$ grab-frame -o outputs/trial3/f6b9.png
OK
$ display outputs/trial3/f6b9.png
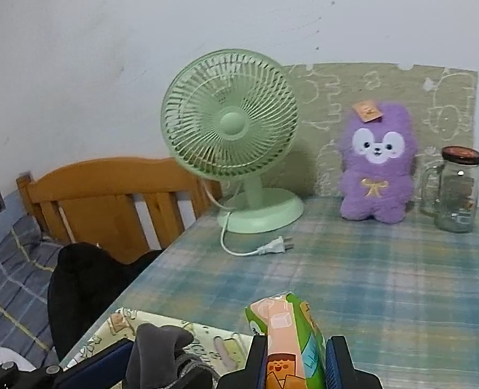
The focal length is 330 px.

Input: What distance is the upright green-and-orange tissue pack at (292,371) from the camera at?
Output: about 9.0 cm
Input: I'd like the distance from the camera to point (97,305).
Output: about 80.6 cm
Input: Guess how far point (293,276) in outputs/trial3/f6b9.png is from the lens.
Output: about 45.6 cm
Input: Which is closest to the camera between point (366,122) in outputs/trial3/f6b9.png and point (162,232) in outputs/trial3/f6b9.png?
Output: point (366,122) in outputs/trial3/f6b9.png
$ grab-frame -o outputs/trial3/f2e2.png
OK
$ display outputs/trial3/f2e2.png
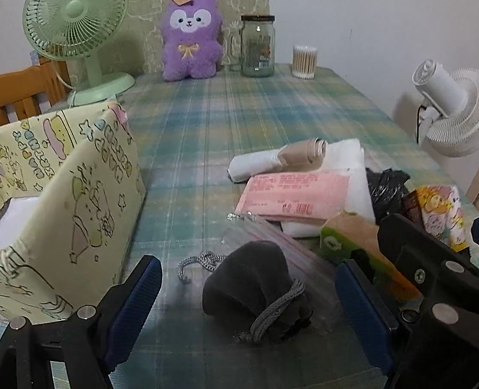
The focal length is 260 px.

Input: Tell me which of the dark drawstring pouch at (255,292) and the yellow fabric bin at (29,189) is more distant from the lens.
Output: the yellow fabric bin
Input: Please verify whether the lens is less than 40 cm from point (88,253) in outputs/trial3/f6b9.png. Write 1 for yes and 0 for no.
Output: 0
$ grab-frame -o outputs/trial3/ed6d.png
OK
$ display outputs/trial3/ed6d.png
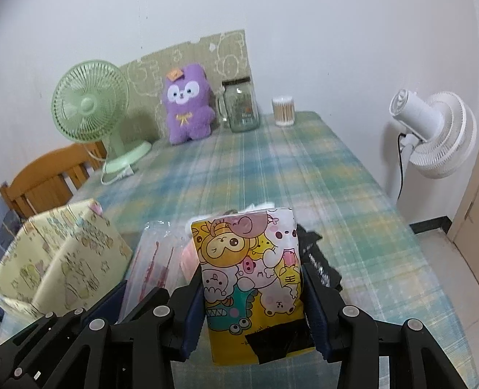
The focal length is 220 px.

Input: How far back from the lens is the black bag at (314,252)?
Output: about 18.4 cm
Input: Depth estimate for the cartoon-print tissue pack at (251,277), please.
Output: about 9.5 cm
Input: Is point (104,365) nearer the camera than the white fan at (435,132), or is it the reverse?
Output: point (104,365)
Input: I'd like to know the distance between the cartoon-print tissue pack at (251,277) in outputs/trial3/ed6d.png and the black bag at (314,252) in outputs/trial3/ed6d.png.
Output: about 10.9 cm
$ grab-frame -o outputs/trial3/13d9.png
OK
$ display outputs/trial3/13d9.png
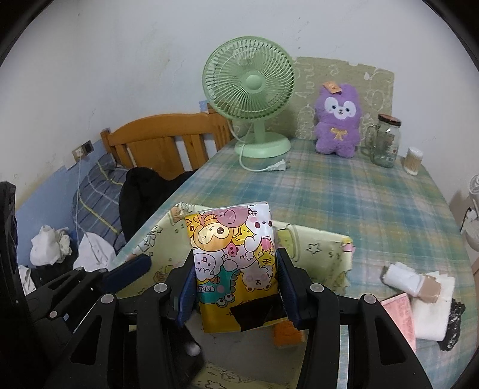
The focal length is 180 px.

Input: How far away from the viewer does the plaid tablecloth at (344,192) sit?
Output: about 33.9 cm
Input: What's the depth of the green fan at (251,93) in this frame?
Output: about 34.7 cm
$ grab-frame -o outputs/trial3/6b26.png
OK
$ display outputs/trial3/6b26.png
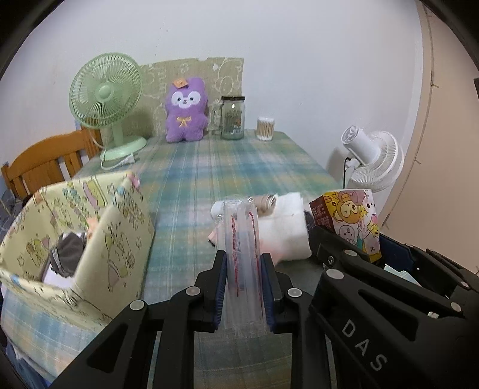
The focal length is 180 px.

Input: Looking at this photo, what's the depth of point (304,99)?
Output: about 59.8 cm
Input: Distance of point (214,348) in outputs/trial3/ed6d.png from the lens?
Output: about 8.6 cm
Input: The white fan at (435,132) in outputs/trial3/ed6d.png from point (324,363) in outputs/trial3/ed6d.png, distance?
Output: about 64.7 cm
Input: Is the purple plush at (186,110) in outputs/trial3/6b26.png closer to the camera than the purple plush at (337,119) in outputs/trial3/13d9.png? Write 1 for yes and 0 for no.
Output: 0
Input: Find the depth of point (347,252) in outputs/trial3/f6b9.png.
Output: about 48.1 cm
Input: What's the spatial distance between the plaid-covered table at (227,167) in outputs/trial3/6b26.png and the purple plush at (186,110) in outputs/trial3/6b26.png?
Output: about 25.9 cm
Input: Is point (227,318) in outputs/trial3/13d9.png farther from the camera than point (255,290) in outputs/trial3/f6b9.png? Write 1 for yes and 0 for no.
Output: 0
